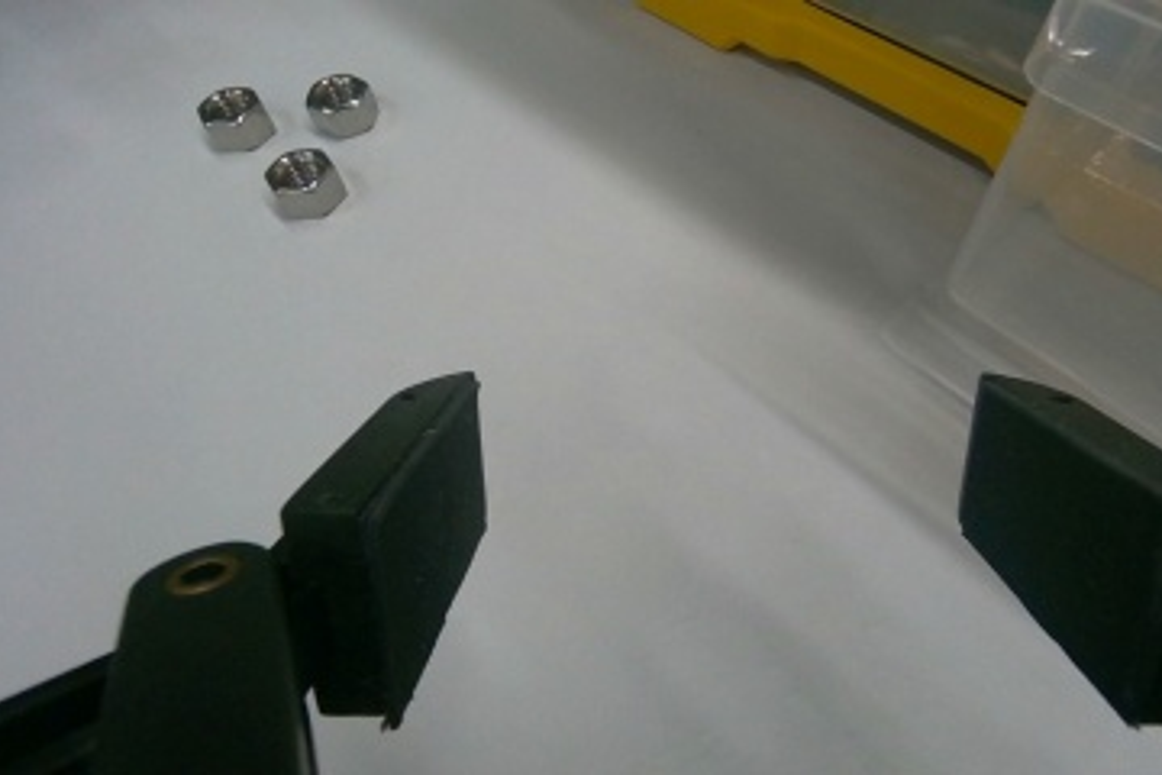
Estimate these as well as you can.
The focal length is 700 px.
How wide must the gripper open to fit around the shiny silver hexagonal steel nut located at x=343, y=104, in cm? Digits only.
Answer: 2.3
